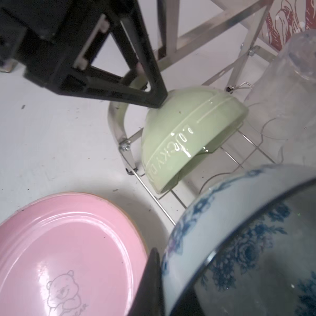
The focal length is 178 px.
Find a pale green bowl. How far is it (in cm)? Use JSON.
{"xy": [187, 131], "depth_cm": 13.2}
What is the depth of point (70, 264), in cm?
20.6
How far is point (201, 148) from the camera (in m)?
0.128
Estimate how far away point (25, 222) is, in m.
0.213
